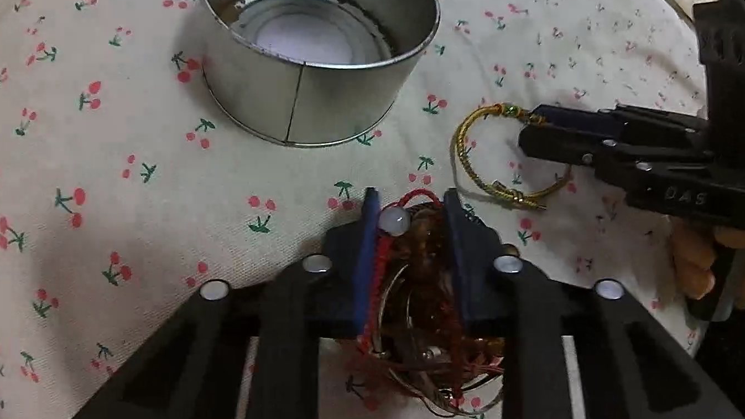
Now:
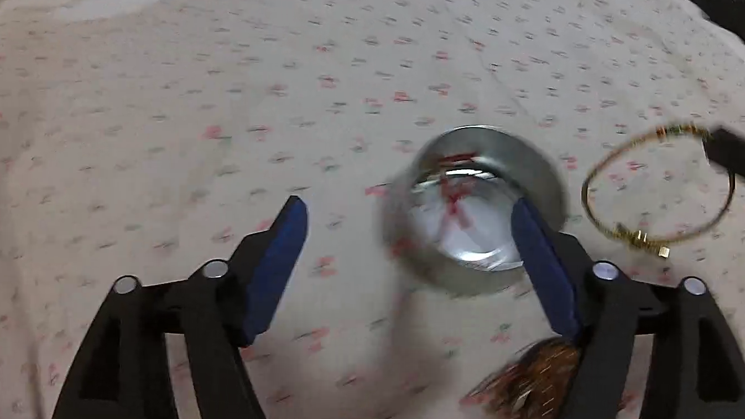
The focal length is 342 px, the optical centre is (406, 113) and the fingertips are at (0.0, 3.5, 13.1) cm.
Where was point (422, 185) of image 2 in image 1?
[241, 2]
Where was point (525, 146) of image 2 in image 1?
out of view
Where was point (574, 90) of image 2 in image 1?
out of view
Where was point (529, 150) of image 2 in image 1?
out of view
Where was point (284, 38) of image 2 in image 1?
out of view
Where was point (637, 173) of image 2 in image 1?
[518, 17]
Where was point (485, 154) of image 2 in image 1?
out of view
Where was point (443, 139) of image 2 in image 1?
out of view
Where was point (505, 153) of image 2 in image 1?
out of view
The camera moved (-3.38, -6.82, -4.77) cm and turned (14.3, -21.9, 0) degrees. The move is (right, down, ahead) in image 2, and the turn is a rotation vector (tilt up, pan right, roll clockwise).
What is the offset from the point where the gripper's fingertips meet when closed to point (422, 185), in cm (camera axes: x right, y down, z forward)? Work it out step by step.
Match in image 1: (241, 2)
Lens distortion: too large to triangulate
Estimated depth ≈ 22.3 cm
Right of the camera = (x - centre x) · depth / focal length = (422 - 406) · 22.3 / 342 = 1.0 cm
Down from the camera = (y - centre y) · depth / focal length = (185 - 113) · 22.3 / 342 = 4.7 cm
From the fingertips = (right, down, depth) - fingertips = (1.0, 4.7, 22.3) - (0.0, 3.5, 13.1) = (1.0, 1.2, 9.2) cm
Would closing now pinch that exact spot? no
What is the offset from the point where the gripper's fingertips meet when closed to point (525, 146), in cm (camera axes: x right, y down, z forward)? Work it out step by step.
Match in image 1: out of view, so can't triangulate
Estimated depth ≈ 21.6 cm
Right of the camera ≈ 7.9 cm
Down from the camera ≈ 2.2 cm
From the fingertips = (right, down, depth) - fingertips = (7.9, 2.2, 21.6) - (0.0, 3.5, 13.1) = (7.9, -1.3, 8.5) cm
Would closing now pinch that exact spot? no
